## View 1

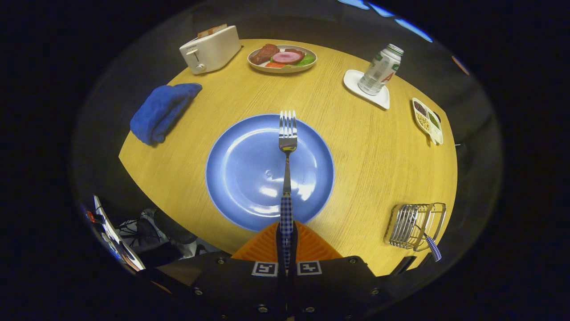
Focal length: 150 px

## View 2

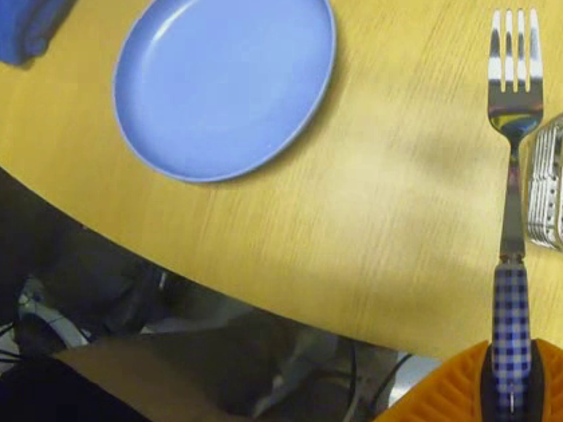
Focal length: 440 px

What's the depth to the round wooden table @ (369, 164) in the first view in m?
Around 0.259 m.
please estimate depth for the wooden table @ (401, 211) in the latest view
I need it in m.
0.317 m or so.
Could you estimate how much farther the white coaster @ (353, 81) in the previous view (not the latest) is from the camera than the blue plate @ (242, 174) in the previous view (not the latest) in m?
0.086 m farther.
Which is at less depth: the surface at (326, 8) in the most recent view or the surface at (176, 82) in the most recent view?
The surface at (326, 8) in the most recent view is closest.
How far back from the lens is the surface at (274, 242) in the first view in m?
It's roughly 0.097 m from the lens.
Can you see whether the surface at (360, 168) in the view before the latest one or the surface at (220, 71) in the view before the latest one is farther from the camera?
The surface at (220, 71) in the view before the latest one is further away.
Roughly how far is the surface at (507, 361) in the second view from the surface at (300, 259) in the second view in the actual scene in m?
It comes to 0.238 m.
